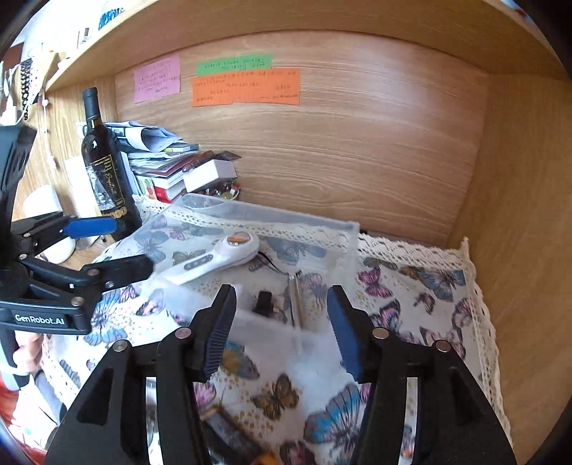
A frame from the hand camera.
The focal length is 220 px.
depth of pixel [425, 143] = 0.275 meters
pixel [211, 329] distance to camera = 0.078 meters
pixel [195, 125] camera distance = 0.376 meters
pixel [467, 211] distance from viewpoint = 0.277 meters
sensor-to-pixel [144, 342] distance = 0.194 meters
